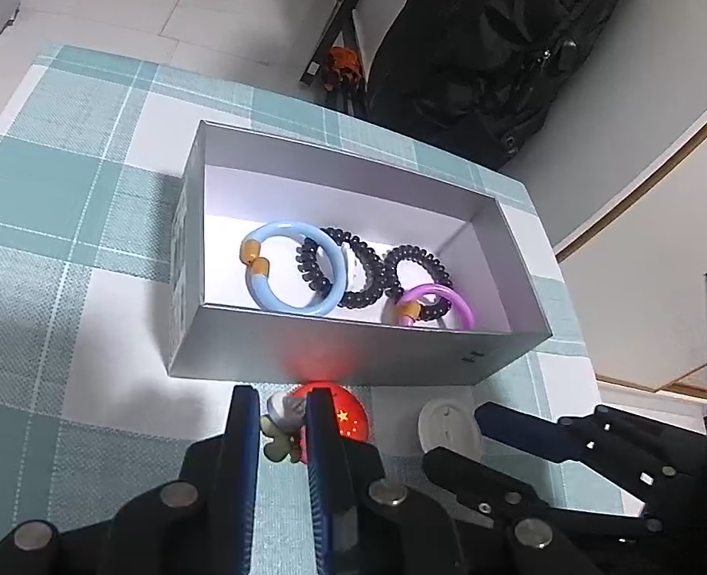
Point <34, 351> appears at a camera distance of 16 centimeters.
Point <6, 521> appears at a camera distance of 12 centimeters.
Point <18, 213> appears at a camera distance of 19 centimeters.
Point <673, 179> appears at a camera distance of 42 centimeters.
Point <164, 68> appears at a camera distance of 29 centimeters.
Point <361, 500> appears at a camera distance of 8 centimeters.
